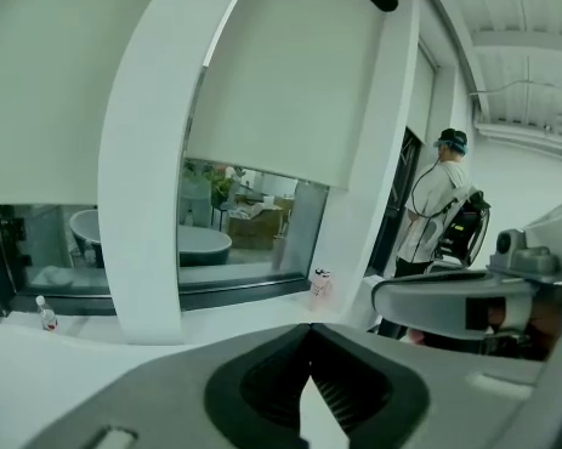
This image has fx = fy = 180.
The person — depth? about 77.9 centimetres
distance camera the point at column 149, row 284 about 48.9 centimetres
Let me check the distance from the point at column 465, row 146 to the point at column 210, row 324. about 185.1 centimetres
